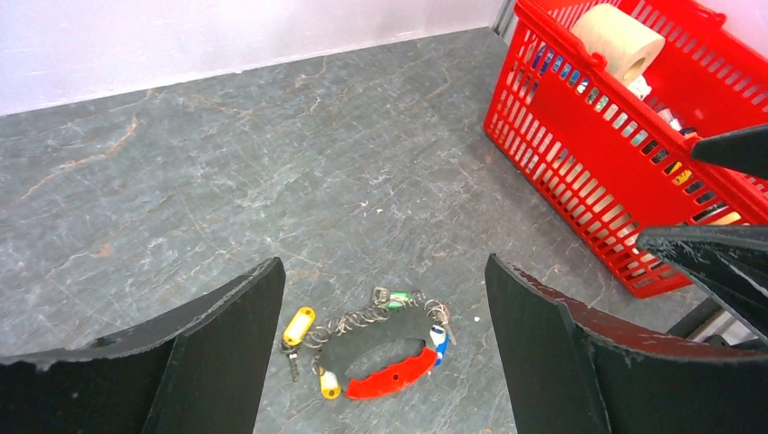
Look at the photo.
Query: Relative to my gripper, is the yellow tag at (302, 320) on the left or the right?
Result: left
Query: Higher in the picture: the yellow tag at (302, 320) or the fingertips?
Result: The fingertips.
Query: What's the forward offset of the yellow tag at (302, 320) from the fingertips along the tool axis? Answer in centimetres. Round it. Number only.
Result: 12
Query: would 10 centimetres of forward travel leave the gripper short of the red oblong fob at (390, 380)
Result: Nope.
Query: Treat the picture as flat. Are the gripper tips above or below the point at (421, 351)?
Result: Above.
